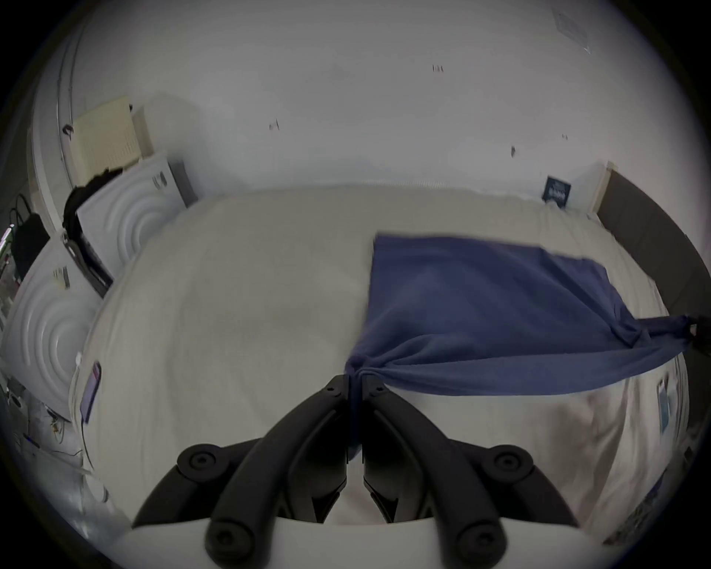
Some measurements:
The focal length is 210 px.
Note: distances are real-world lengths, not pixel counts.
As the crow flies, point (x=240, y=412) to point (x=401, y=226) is 44.0 cm.
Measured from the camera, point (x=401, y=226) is 44.0 cm away.
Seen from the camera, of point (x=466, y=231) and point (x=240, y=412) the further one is point (x=466, y=231).
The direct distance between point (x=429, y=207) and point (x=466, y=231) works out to 13.0 cm.
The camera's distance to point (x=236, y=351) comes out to 25.4 cm.
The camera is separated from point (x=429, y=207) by 50.6 cm.
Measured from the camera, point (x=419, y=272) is 31.3 cm away.
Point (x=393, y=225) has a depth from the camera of 44.4 cm.
